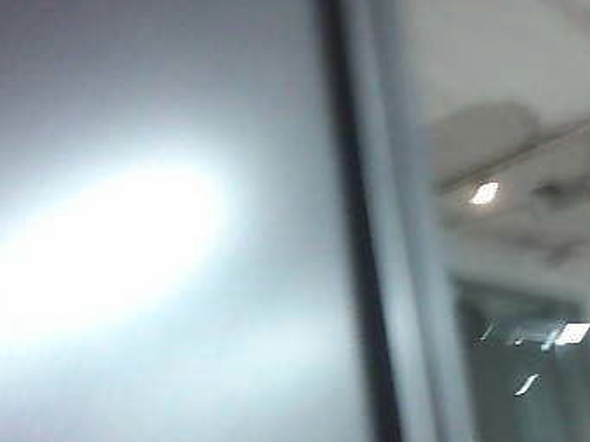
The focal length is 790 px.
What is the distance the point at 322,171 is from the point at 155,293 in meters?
0.115

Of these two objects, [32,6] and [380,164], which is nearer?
[32,6]

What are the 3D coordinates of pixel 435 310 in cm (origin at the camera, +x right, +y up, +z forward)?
(6.8, -4.3, 37.7)

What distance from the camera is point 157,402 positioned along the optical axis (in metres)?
0.256

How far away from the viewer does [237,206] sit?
31.6 centimetres

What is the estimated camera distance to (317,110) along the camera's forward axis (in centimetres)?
37.5

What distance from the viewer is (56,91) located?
0.916 ft

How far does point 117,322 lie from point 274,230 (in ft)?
0.282

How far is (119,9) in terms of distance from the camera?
1.028 feet

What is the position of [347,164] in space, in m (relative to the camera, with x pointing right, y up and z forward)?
(0.025, 0.027, 0.375)

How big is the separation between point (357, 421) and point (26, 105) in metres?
0.166

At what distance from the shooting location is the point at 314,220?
0.344 metres

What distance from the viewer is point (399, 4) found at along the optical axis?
0.447 metres

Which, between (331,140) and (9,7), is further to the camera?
(331,140)

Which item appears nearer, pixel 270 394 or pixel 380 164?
pixel 270 394

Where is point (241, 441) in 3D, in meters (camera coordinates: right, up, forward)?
(-0.019, -0.076, 0.272)

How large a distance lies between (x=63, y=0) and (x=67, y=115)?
0.045 metres

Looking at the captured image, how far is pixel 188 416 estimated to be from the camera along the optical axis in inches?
10.30

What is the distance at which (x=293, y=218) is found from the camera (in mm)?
335

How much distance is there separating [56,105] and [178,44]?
67 millimetres

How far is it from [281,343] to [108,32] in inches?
5.09
